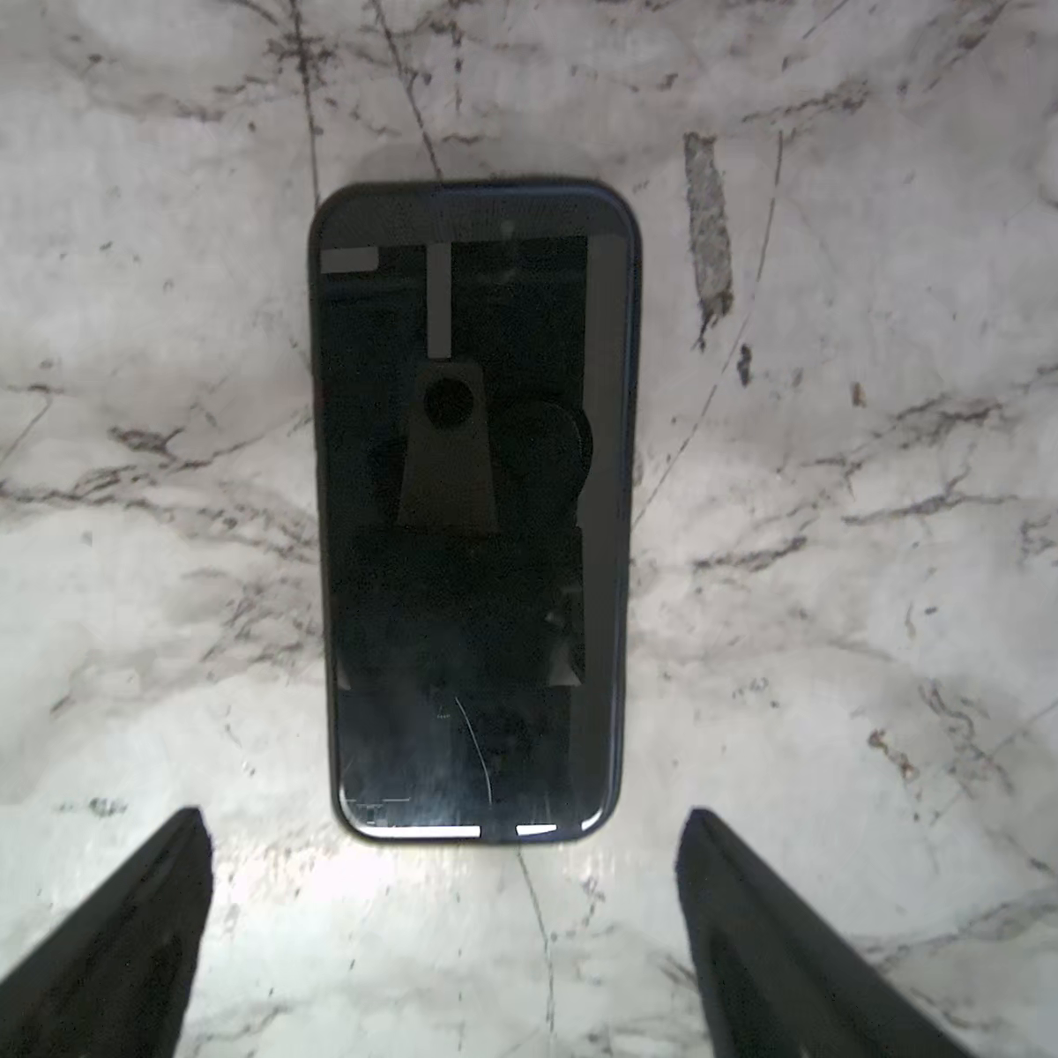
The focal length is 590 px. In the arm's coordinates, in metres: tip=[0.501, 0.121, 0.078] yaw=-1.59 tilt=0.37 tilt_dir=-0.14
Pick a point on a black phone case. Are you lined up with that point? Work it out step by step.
Black phone case: pixel (474, 513)
Going straight down, the gripper lands at: (432, 700)
Gap right in the picture: about 0.010 m
Gap up in the picture: about 0.045 m
Picture right, in the arm's axes = (cos(yaw), sin(yaw)) = (cos(-1.59), sin(-1.59)) = (-0.019, -1.000)
Picture up, in the arm's axes = (-sin(yaw), cos(yaw)) = (1.000, -0.019)
Move = gap right * picture right + gap up * picture up = 0.010 * (-0.019, -1.000) + 0.045 * (1.000, -0.019) = (0.045, -0.011) m
Target = tip + move = (0.501, 0.121) + (0.045, -0.011) = (0.546, 0.110) m
Distance to move = sqrt(0.045^2 + (-0.011)^2) = 0.046 m
Lined up (within 0.02 m)? 0.046 >= 0.02, so no
